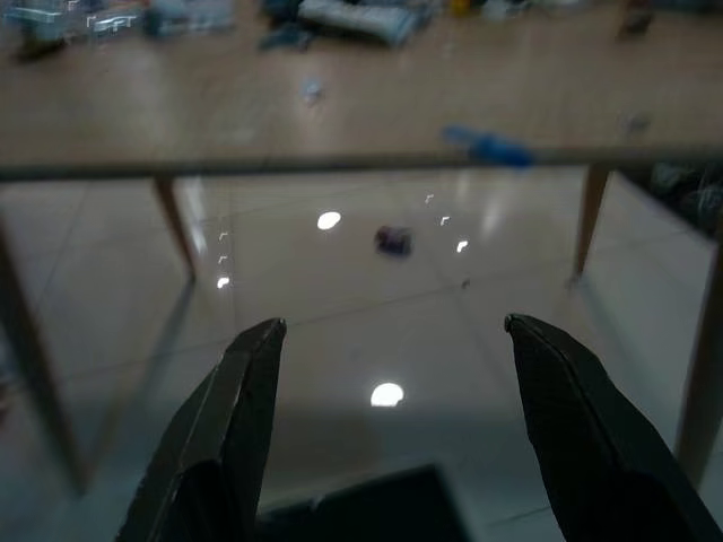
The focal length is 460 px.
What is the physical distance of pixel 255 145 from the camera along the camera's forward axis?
393 millimetres

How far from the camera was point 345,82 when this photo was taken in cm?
50.6

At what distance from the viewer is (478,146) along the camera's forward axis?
35.9 cm

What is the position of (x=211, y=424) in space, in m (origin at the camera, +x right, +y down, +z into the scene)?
(-0.023, 0.025, 0.073)

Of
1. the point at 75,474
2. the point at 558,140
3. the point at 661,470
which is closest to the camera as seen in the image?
the point at 661,470

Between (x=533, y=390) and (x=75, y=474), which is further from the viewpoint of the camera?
(x=75, y=474)

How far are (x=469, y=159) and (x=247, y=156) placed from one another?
0.178 meters

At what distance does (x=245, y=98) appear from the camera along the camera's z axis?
492 millimetres

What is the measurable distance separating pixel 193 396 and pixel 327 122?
14.80 inches

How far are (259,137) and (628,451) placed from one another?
0.390m

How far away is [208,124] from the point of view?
44.1 cm

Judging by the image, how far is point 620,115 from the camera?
37.8cm

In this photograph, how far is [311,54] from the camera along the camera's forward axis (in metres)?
0.599

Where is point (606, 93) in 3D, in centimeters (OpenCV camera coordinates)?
(22.4, -15.7, 42.1)

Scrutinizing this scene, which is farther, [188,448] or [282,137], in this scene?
[282,137]

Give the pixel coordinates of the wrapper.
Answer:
(394, 239)

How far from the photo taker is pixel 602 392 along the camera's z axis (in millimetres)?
77

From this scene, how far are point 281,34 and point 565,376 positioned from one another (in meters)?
0.716
